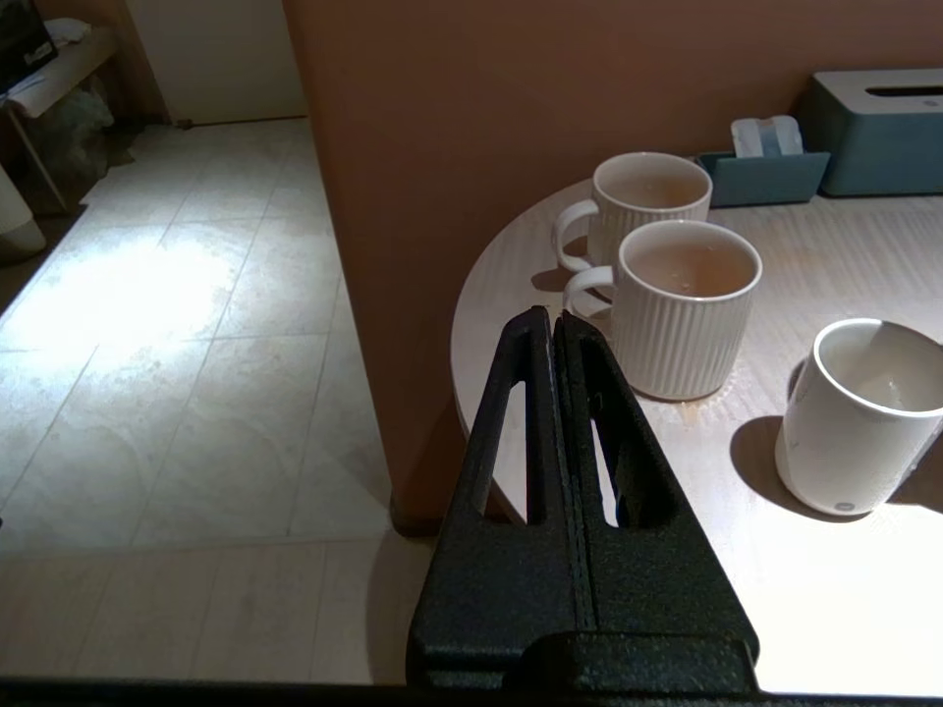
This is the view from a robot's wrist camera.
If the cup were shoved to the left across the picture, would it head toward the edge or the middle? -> the middle
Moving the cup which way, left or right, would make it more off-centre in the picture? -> right
